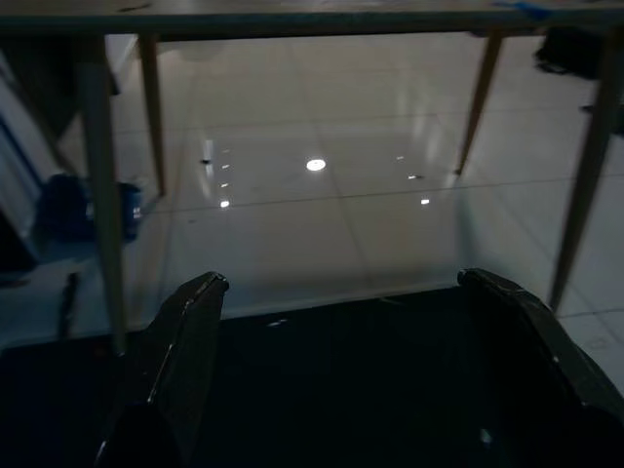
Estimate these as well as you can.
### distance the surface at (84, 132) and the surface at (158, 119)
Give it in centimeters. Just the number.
52.2

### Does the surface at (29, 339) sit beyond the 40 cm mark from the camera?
Yes

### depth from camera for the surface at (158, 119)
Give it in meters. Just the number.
1.136

